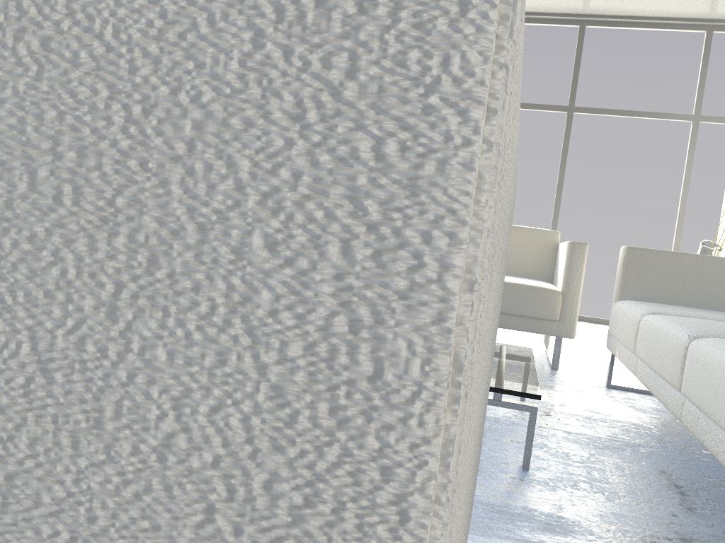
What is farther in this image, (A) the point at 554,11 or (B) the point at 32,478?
(A) the point at 554,11

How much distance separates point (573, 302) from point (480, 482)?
1.64 metres

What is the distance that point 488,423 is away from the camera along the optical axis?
1.84 m

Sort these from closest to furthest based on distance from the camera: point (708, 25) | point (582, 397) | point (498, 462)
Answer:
1. point (498, 462)
2. point (582, 397)
3. point (708, 25)

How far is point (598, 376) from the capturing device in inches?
111

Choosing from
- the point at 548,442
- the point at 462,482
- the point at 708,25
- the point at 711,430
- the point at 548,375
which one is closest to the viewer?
the point at 462,482

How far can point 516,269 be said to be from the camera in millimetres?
3451

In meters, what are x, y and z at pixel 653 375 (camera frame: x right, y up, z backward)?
(0.83, -0.30, -1.79)

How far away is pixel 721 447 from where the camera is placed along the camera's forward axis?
1194mm

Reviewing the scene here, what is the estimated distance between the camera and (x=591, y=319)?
5.22 m

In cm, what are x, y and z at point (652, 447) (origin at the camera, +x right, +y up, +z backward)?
(83, -51, -180)

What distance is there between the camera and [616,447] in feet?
5.76

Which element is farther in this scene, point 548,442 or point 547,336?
point 547,336

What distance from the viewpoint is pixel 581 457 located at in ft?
5.36

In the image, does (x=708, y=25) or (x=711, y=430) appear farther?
(x=708, y=25)

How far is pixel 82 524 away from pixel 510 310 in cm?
280

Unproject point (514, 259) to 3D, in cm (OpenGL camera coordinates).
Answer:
(83, 6, -345)

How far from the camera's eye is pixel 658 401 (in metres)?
2.44

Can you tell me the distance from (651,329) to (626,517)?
0.71m

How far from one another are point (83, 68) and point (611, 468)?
1658 mm

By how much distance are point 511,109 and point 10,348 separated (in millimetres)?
165

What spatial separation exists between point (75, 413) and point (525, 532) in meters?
1.13

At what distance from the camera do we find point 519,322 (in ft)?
9.45
